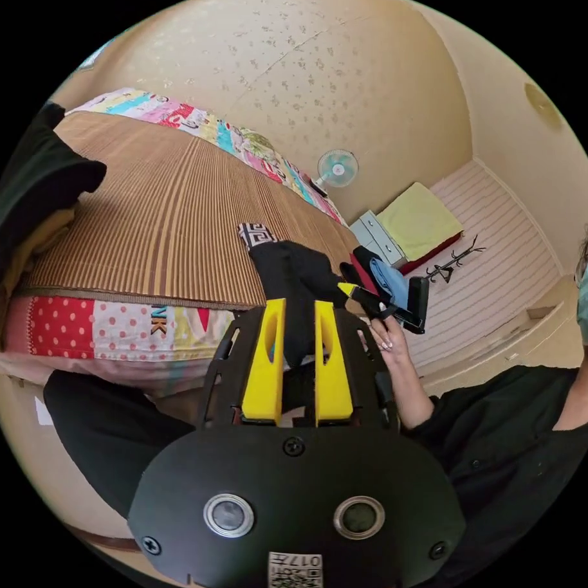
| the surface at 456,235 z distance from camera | 1.83 m |
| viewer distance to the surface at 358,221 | 2.61 m |
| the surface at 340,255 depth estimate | 1.03 m |
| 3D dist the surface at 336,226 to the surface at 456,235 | 1.98 m |
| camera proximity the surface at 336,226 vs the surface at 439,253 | The surface at 336,226 |
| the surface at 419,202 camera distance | 2.12 m |
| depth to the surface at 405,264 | 2.33 m |
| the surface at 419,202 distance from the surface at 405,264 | 1.00 m |
